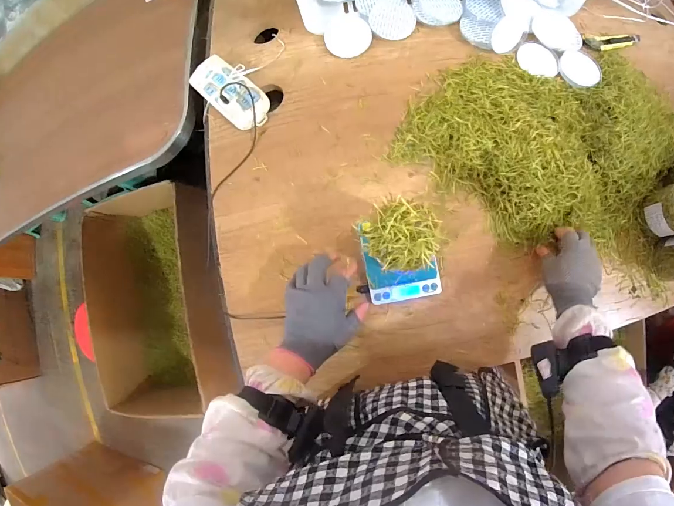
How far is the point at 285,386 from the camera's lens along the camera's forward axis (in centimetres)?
37.6

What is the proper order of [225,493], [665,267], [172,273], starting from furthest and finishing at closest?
[172,273]
[665,267]
[225,493]

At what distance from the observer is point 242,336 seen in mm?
575

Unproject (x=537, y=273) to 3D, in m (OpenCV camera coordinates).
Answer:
(0.317, 0.034, 0.511)

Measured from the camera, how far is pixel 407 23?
54.9cm

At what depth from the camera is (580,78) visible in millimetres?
500

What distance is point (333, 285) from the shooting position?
18.22 inches

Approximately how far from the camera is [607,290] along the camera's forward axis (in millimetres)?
486

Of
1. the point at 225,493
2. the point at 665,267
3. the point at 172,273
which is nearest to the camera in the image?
the point at 225,493

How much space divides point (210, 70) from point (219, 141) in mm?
142

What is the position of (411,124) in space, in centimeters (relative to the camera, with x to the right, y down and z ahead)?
(11.5, -20.6, 54.5)

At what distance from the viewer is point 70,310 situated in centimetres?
148.9

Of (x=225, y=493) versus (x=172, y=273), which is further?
(x=172, y=273)

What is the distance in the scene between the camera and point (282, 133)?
0.583m

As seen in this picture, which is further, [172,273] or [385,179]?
[172,273]

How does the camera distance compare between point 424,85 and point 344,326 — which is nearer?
point 344,326

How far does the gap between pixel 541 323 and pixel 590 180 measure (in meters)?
0.248

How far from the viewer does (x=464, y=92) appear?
530 mm

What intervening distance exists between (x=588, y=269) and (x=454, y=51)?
43.7 centimetres

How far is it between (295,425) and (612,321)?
536 mm

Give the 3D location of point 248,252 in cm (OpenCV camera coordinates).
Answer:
(-14.5, -0.1, 58.1)

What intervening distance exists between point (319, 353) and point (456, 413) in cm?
17.9

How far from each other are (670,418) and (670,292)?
2.439ft
